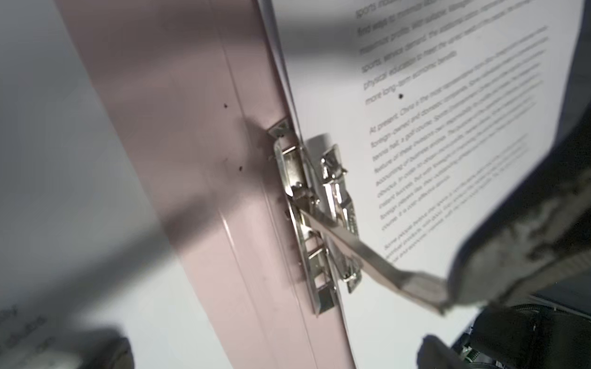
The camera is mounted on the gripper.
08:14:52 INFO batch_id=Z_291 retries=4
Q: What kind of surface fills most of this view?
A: Most of the view is filled by papers and a pale pink, folder-like surface.
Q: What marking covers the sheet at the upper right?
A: Lines of printed text
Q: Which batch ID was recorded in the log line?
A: The recorded batch ID is Z_291.
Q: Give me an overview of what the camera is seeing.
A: The camera looks down at a pinkish folder-like surface with a shiny metal clip fitting near the middle. White paper lies on both sides, and a dark gripper with a thin, light-coloured tip reaches in from the right towards the fitting.
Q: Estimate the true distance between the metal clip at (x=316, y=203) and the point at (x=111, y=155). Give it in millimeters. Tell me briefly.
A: About 79 millimetres, straight-line.
